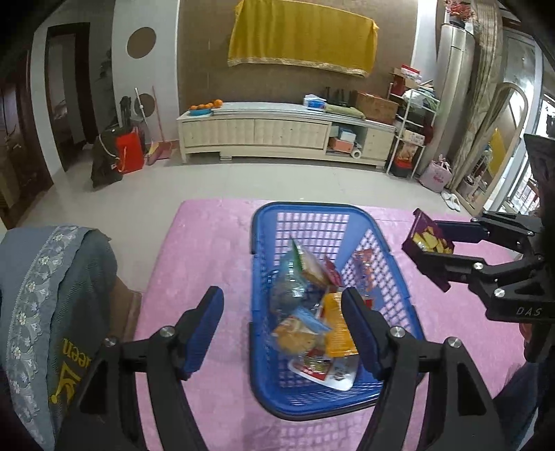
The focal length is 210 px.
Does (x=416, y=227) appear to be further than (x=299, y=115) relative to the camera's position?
No

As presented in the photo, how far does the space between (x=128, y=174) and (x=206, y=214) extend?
4.815 ft

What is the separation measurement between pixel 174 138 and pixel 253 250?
189.9cm

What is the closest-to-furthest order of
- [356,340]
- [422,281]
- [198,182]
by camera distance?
[356,340], [422,281], [198,182]

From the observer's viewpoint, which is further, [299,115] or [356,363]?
[299,115]

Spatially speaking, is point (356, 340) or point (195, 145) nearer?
point (356, 340)

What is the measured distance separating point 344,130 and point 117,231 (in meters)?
1.70

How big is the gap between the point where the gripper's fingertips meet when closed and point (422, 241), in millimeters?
109

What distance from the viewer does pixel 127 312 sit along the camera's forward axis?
528mm

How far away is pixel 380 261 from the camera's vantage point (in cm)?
26.1

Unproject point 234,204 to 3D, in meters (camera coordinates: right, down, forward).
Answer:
(-0.108, -0.067, 0.484)

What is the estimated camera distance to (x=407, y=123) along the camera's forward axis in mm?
1328

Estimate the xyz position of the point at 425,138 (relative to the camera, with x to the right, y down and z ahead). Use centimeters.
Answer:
(123.1, -80.2, 137.3)

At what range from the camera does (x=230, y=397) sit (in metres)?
0.21

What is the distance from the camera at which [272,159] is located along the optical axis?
158.5 cm

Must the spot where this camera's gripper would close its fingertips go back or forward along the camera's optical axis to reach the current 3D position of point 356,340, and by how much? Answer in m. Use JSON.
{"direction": "back", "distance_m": 0.047}

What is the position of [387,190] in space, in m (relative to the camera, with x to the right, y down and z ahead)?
(0.807, -0.325, 1.450)

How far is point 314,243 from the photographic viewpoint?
1.114 feet

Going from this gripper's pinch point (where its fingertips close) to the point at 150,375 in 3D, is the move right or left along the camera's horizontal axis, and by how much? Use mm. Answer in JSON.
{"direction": "left", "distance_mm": 41}

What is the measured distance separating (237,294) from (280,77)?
1714mm

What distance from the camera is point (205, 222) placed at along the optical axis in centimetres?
43.4

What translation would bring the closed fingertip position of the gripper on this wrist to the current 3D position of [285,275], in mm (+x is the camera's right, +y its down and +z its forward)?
(7, 22, 148)

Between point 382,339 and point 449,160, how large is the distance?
2290 millimetres

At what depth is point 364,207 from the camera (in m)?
0.53

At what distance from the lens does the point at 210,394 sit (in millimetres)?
208

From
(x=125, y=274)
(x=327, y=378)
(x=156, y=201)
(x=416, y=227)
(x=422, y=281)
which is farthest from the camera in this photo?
(x=156, y=201)

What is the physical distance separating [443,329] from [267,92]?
1.84m
